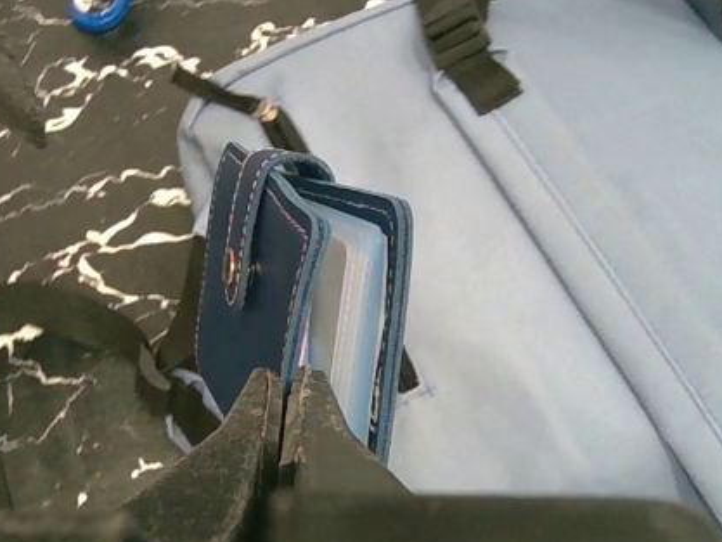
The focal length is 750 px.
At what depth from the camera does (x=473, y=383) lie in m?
0.346

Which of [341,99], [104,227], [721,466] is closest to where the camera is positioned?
[721,466]

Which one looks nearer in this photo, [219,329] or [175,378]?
[219,329]

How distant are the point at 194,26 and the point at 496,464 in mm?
346

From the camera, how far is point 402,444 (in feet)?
1.109

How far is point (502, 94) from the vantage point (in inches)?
15.30

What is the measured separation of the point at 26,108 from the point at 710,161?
33.7 cm

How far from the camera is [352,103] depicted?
401 mm

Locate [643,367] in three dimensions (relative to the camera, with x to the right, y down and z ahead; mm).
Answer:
(126, 44, 339)

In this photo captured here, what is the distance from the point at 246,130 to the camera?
39.0 cm

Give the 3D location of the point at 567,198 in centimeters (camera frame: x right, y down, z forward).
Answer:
(9.8, -3.5, 36.6)

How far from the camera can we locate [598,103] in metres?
0.392

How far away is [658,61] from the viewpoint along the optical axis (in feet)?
1.336

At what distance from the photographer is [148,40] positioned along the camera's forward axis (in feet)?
1.621

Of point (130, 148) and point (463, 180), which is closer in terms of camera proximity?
point (463, 180)

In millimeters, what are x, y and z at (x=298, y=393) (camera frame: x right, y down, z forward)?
(-10, 20, 122)

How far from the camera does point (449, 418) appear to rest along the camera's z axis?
0.341 metres

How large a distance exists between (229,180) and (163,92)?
0.318m

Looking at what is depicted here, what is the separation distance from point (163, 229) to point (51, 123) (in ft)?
0.344

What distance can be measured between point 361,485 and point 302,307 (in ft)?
0.214

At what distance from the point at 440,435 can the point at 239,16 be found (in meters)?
0.321

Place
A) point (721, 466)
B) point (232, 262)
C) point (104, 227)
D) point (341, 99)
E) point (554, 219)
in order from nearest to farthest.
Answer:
point (232, 262)
point (721, 466)
point (554, 219)
point (341, 99)
point (104, 227)
